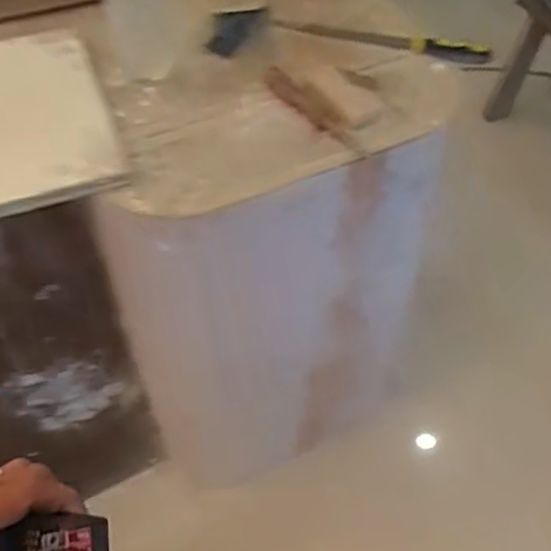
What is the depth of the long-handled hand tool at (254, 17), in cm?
95.3
